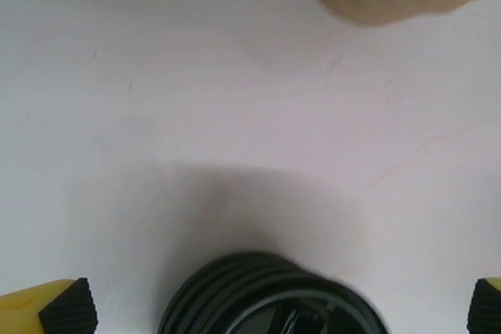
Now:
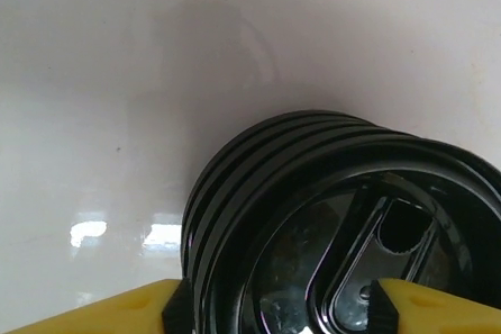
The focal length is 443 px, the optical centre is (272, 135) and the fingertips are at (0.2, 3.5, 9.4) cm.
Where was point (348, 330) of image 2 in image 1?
out of view
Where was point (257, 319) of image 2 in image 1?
out of view
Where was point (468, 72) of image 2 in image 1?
[355, 216]
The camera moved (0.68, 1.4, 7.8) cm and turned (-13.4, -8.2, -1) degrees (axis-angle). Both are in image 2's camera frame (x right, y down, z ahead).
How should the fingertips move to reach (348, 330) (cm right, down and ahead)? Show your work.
Same point in image 1: out of view, so can't triangulate
Depth ~ 11.9 cm
Right of the camera = (x - centre x) * depth / focal length = (348 - 272) * 11.9 / 443 = 2.0 cm
Down from the camera = (y - centre y) * depth / focal length = (330 - 135) * 11.9 / 443 = 5.2 cm
From the fingertips = (right, down, depth) - fingertips = (2.0, 5.2, 11.9) - (0.2, 3.5, 9.4) = (1.8, 1.7, 2.5) cm
If I closed now, would that point be between the fingertips? no
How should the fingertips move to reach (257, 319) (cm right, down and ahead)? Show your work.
Same point in image 1: out of view, so can't triangulate
Depth ~ 11.1 cm
Right of the camera = (x - centre x) * depth / focal length = (257 - 272) * 11.1 / 443 = -0.4 cm
Down from the camera = (y - centre y) * depth / focal length = (319 - 135) * 11.1 / 443 = 4.6 cm
From the fingertips = (right, down, depth) - fingertips = (-0.4, 4.6, 11.1) - (0.2, 3.5, 9.4) = (-0.6, 1.1, 1.7) cm
If I closed now, would that point be between the fingertips? maybe
